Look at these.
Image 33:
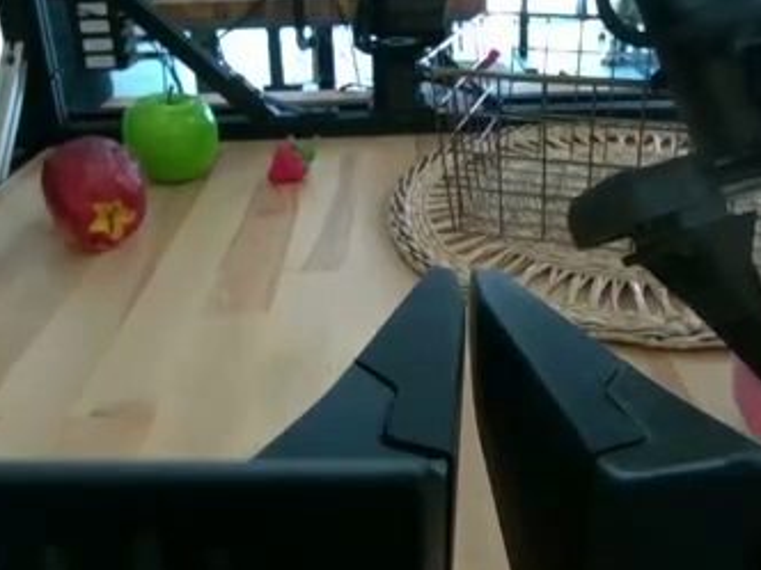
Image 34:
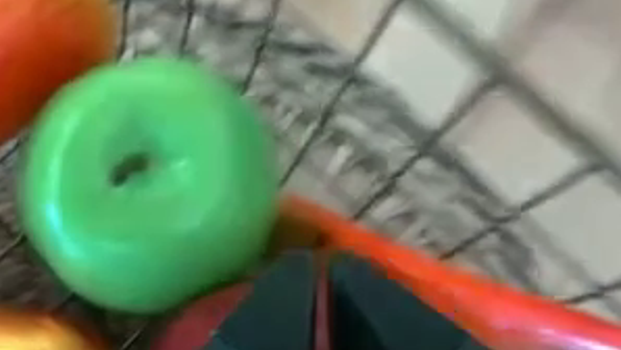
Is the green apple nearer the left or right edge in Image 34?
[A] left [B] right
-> [A] left
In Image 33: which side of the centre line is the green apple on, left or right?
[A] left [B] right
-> [A] left
